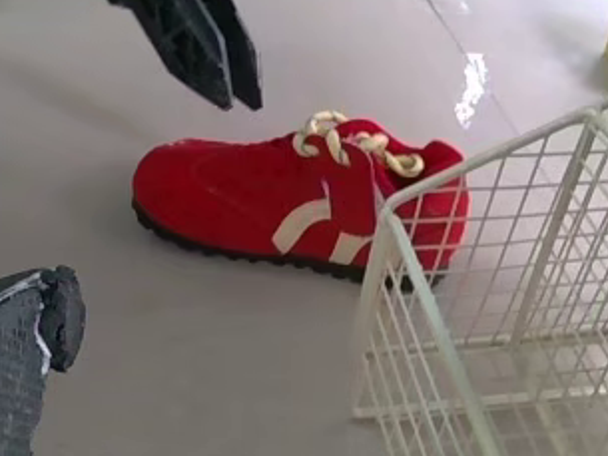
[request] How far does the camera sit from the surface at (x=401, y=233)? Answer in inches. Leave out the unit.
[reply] 10.1
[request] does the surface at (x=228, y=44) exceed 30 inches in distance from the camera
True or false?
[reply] false
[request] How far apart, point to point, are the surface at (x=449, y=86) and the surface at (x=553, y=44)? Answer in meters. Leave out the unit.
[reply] 0.121
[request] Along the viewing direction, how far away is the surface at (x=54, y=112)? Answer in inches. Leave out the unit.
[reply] 18.0
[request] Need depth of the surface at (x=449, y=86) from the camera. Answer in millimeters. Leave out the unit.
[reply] 535
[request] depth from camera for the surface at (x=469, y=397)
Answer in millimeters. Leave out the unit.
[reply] 227
